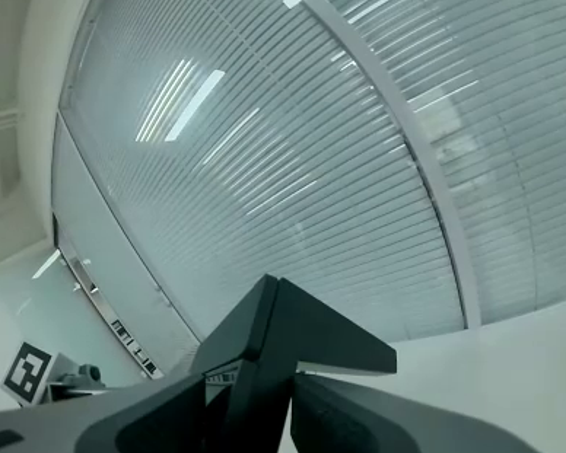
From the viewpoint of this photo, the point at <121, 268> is 42.4 inches away.
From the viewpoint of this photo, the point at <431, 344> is 17.5 inches away.
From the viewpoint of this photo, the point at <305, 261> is 22.7 inches away.
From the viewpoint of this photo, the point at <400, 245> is 18.3 inches away.
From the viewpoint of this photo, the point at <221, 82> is 19.6 inches away.
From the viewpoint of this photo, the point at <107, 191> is 34.4 inches away.
